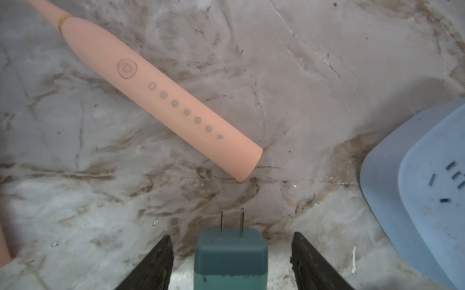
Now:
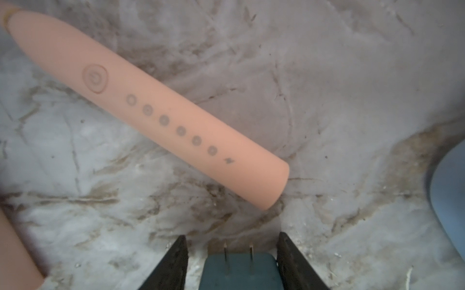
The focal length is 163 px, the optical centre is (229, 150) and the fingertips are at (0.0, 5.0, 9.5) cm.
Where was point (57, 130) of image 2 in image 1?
[70, 110]
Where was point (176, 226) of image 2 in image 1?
[166, 204]
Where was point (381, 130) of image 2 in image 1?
[326, 135]
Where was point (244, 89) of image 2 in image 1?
[232, 96]
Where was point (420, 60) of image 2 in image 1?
[345, 93]
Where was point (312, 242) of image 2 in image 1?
[280, 222]
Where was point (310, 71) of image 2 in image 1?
[278, 90]
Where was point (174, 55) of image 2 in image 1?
[183, 66]
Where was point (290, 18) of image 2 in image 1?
[265, 56]
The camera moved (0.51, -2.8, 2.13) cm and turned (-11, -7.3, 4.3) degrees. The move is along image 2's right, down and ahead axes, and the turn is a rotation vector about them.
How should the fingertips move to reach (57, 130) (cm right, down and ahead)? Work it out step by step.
Match in image 1: (70, 110)
Lens distortion: small
Without the rotation = (70, 110) rotated by (11, 7.3, -4.3) degrees = (95, 92)
Parallax in x = 95 - 57 = 38 px
Pixels from centre = 95 - 229 = -134 px
Depth = (focal length × move right - pixels from centre × move ahead) / parallax = (163 × 0.51 - (-134) × 2.13) / 38 = (83.13 - (-285.42)) / 38 = 368.55 / 38 = 9.7 cm
Right of the camera = (x - centre x) × depth / focal length = (57 - 229) × 9.7 / 163 = -10.2 cm
Down from the camera = (y - centre y) × depth / focal length = (130 - 150) × 9.7 / 163 = -1.2 cm
From the fingertips = (right, down, depth) - fingertips = (-10.2, -1.2, 9.7) - (0.0, 5.0, 9.5) = (-10.2, -6.2, 0.2) cm
Between the fingers? no
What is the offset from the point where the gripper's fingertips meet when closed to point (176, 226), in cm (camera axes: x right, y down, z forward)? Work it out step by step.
Match in image 1: (166, 204)
Lens distortion: small
Without the rotation = (166, 204) rotated by (11, 7.3, -4.3) degrees = (194, 173)
Parallax in y = 173 - 226 = -53 px
Pixels from centre = 173 - 150 = 23 px
Depth = (focal length × move down - pixels from centre × move ahead) / parallax = (163 × (-2.8) - 23 × 2.13) / (-53) = (-456.4 - 48.99) / (-53) = -505.39 / (-53) = 9.5 cm
Right of the camera ≈ -3.1 cm
Down from the camera ≈ 4.2 cm
From the fingertips = (right, down, depth) - fingertips = (-3.1, 4.2, 9.5) - (0.0, 5.0, 9.5) = (-3.1, -0.8, 0.0) cm
Between the fingers? maybe
